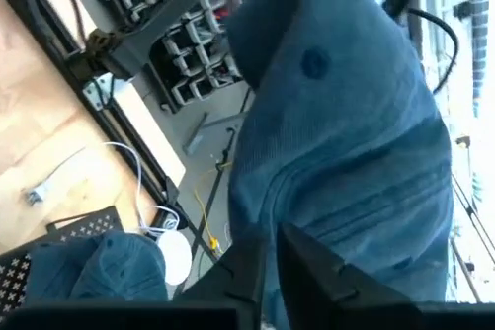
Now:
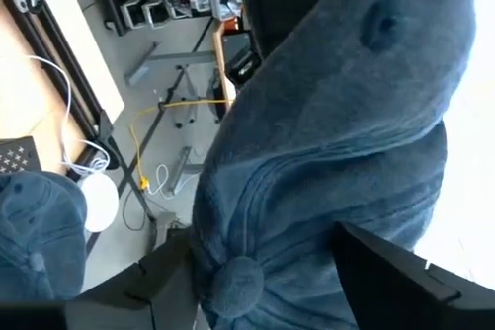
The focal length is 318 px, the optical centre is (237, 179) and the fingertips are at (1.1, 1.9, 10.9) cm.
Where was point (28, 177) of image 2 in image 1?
[116, 234]
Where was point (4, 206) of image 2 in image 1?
[101, 260]
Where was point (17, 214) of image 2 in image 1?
[111, 267]
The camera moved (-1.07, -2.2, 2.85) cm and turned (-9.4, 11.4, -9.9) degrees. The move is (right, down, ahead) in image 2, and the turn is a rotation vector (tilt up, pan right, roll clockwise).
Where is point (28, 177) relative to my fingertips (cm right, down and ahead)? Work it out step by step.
Same point in image 1: (116, 234)
Lens distortion: small
Corrected for the turn = (116, 234) rotated by (9.4, -11.4, 9.9) degrees = (34, 155)
Disparity in y = 155 - 177 = -22 px
Pixels from centre = 155 - 179 = -24 px
Depth = (focal length * move down - pixels from centre * move ahead) / disparity = (318 * (-2.2) - (-24) * 2.85) / (-22) = (-699.6 - (-68.4)) / (-22) = -631.2 / (-22) = 28.7 cm
Right of the camera: about -19.1 cm
Down from the camera: about -0.2 cm
Offset = (right, down, depth) - fingertips = (-19.1, -0.2, 28.7) - (1.1, 1.9, 10.9) = (-20.2, -2.1, 17.8) cm
Between the fingers? no
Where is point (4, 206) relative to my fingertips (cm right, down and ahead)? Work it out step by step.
Same point in image 1: (101, 260)
Lens distortion: small
Corrected for the turn = (101, 260) rotated by (9.4, -11.4, 9.9) degrees = (14, 180)
Disparity in y = 180 - 206 = -26 px
Pixels from centre = 180 - 179 = 1 px
Depth = (focal length * move down - pixels from centre * move ahead) / disparity = (318 * (-2.2) - 1 * 2.85) / (-26) = (-699.6 - 2.85) / (-26) = -702.45 / (-26) = 27.0 cm
Right of the camera: about -20.1 cm
Down from the camera: about 2.3 cm
Offset = (right, down, depth) - fingertips = (-20.1, 2.3, 27.0) - (1.1, 1.9, 10.9) = (-21.2, 0.4, 16.1) cm
Between the fingers? no
